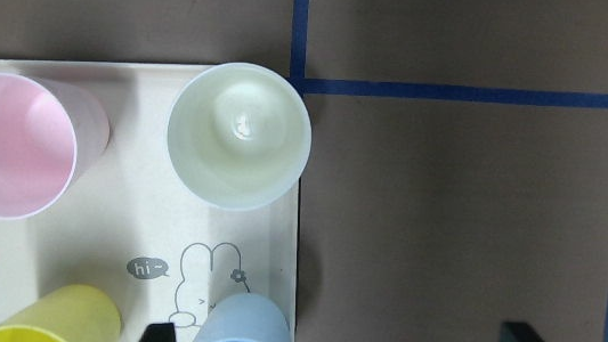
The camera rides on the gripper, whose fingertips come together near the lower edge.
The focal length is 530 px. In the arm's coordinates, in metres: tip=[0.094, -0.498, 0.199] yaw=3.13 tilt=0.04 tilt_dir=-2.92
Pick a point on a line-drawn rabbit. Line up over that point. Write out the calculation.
Line-drawn rabbit: pixel (208, 287)
Where the gripper would land: (311, 195)
Offset right in the picture ≈ -0.074 m
Offset up in the picture ≈ -0.065 m
Picture right, in the arm's axes = (cos(yaw), sin(yaw)) = (cos(3.13), sin(3.13)) = (-1.000, 0.012)
Picture up, in the arm's axes = (-sin(yaw), cos(yaw)) = (-0.012, -1.000)
Move = offset right · picture right + offset up · picture up = -0.074 · (-1.000, 0.012) + (-0.065) · (-0.012, -1.000) = (0.075, 0.064) m
Target = tip + move = (0.094, -0.498) + (0.075, 0.064) = (0.169, -0.434) m
Distance to move = √(0.075² + 0.064²) = 0.099 m
Lined up before the move (within 0.02 m)? 0.099 ≥ 0.02, so no
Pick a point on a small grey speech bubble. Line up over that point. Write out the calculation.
Small grey speech bubble: pixel (145, 267)
Where the gripper would land: (311, 195)
Offset right in the picture ≈ -0.116 m
Offset up in the picture ≈ -0.047 m
Picture right, in the arm's axes = (cos(yaw), sin(yaw)) = (cos(3.13), sin(3.13)) = (-1.000, 0.012)
Picture up, in the arm's axes = (-sin(yaw), cos(yaw)) = (-0.012, -1.000)
Move = offset right · picture right + offset up · picture up = -0.116 · (-1.000, 0.012) + (-0.047) · (-0.012, -1.000) = (0.117, 0.046) m
Target = tip + move = (0.094, -0.498) + (0.117, 0.046) = (0.211, -0.452) m
Distance to move = √(0.117² + 0.046²) = 0.126 m
Lined up before the move (within 0.02 m)? 0.126 ≥ 0.02, so no
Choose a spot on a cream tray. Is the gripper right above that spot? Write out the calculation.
Cream tray: pixel (276, 250)
Where the gripper would land: (311, 195)
Offset right in the picture ≈ -0.026 m
Offset up in the picture ≈ -0.038 m
Picture right, in the arm's axes = (cos(yaw), sin(yaw)) = (cos(3.13), sin(3.13)) = (-1.000, 0.012)
Picture up, in the arm's axes = (-sin(yaw), cos(yaw)) = (-0.012, -1.000)
Move = offset right · picture right + offset up · picture up = -0.026 · (-1.000, 0.012) + (-0.038) · (-0.012, -1.000) = (0.026, 0.038) m
Target = tip + move = (0.094, -0.498) + (0.026, 0.038) = (0.120, -0.460) m
Distance to move = √(0.026² + 0.038²) = 0.046 m
Lined up (within 0.02 m)? 0.046 ≥ 0.02, so no
